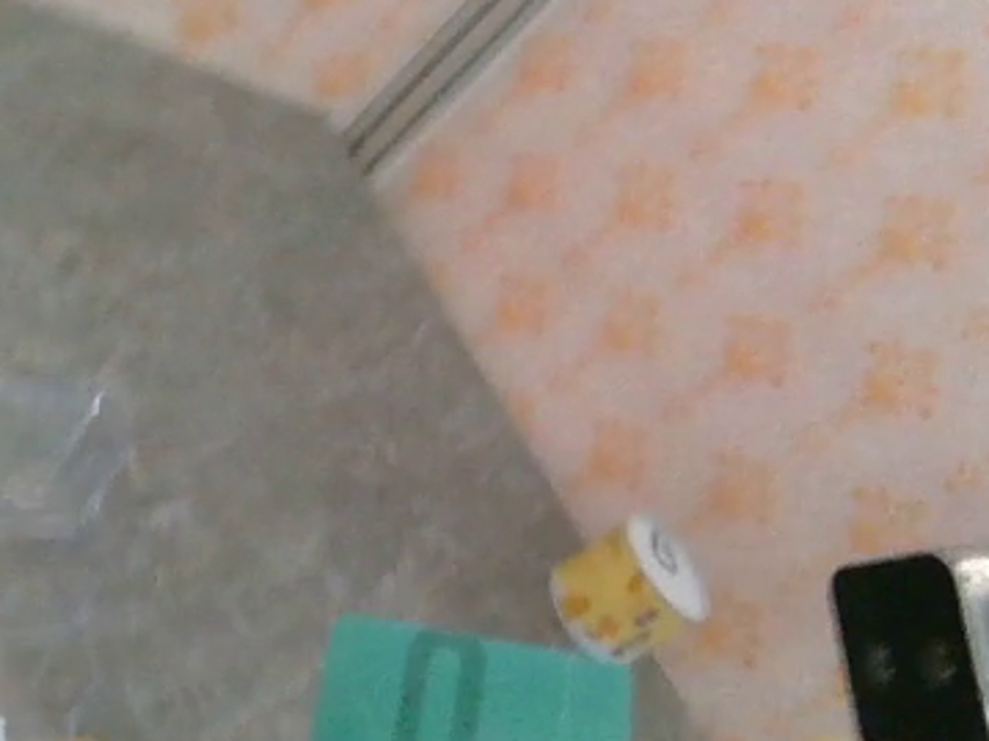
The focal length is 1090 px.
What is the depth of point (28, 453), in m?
0.425
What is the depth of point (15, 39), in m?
0.610
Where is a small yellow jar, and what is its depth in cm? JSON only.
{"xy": [632, 585], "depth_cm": 62.4}
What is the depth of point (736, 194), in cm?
74.6
